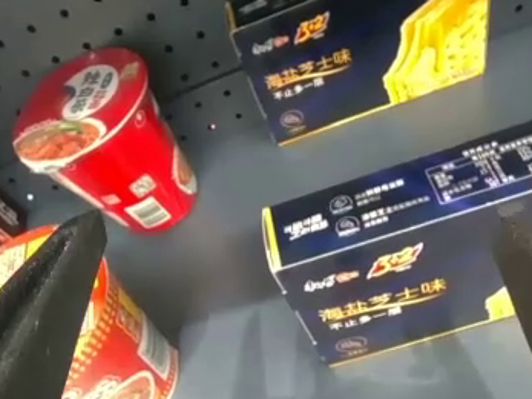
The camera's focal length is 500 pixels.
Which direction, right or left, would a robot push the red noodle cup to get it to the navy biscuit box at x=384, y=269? right
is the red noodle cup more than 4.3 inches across Nope.
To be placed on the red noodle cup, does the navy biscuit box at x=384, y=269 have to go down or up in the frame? up
